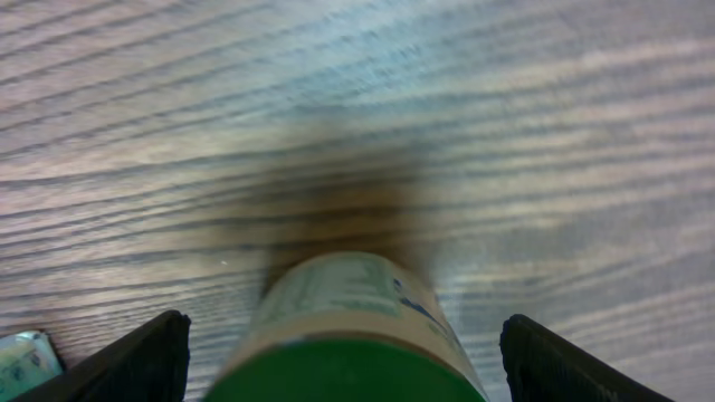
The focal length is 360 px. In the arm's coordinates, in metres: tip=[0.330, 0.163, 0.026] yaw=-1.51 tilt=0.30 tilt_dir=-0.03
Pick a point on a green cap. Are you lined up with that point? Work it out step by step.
Green cap: at (321, 370)
Going straight down, the gripper lands at: (351, 285)
Offset right in the picture: about -0.006 m
Offset up in the picture: about 0.009 m (as if seen from straight overhead; perspective puts the point's pixel below the landing spot)
Picture right, in the arm's axes = (cos(yaw), sin(yaw)) = (cos(-1.51), sin(-1.51)) = (0.061, -0.998)
Picture up, in the arm's axes = (-sin(yaw), cos(yaw)) = (0.998, 0.061)
Move = offset right * picture right + offset up * picture up = -0.006 * (0.061, -0.998) + 0.009 * (0.998, 0.061) = (0.009, 0.007) m
New position = tip + move = (0.330, 0.163) + (0.009, 0.007) = (0.339, 0.170) m
Distance to move = sqrt(0.009^2 + 0.007^2) = 0.011 m
Lined up (within 0.02 m)? 0.011 < 0.02, so yes
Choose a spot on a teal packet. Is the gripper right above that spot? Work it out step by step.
Teal packet: at (30, 366)
Going straight down, the gripper lands at: (351, 285)
Offset right in the picture: about -0.108 m
Offset up in the picture: about -0.025 m
Picture right, in the arm's axes = (cos(yaw), sin(yaw)) = (cos(-1.51), sin(-1.51)) = (0.061, -0.998)
Picture up, in the arm's axes = (-sin(yaw), cos(yaw)) = (0.998, 0.061)
Move = offset right * picture right + offset up * picture up = -0.108 * (0.061, -0.998) + (-0.025) * (0.998, 0.061) = (-0.032, 0.106) m
New position = tip + move = (0.330, 0.163) + (-0.032, 0.106) = (0.298, 0.269) m
Distance to move = sqrt((-0.032)^2 + 0.106^2) = 0.111 m
Lined up (within 0.02 m)? 0.111 >= 0.02, so no
